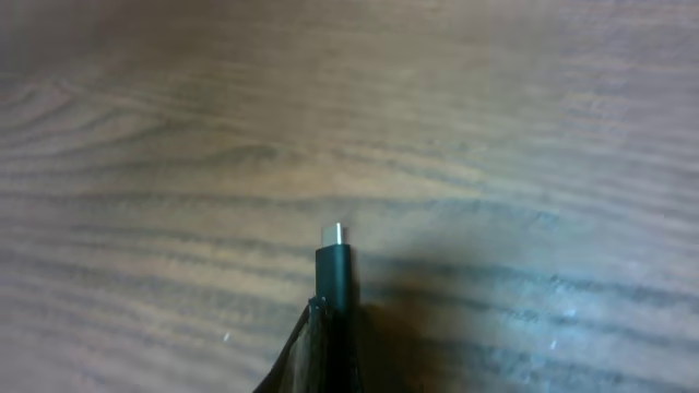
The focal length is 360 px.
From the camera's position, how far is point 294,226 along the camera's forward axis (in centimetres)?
11.7

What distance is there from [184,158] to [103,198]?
0.038m

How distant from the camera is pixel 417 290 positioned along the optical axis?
100mm

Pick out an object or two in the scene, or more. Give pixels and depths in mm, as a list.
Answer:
- charger (335, 272): 102 mm

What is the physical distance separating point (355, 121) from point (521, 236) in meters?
0.065

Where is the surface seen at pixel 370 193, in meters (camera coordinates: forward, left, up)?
(0.115, -0.008, 0.000)

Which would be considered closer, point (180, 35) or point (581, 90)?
point (581, 90)

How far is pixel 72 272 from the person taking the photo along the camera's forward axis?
0.132 m

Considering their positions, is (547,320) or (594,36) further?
(594,36)

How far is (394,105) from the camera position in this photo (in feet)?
0.410

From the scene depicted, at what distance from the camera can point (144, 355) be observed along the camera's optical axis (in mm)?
113

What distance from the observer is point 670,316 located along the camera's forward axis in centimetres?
8.4

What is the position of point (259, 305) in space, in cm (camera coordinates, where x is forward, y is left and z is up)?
(11.0, 2.7, -3.4)

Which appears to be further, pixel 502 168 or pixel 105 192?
pixel 105 192

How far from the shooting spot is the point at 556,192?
101mm

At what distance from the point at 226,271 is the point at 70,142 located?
0.108 meters

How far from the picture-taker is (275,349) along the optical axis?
0.339ft

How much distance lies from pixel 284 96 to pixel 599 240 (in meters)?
0.114
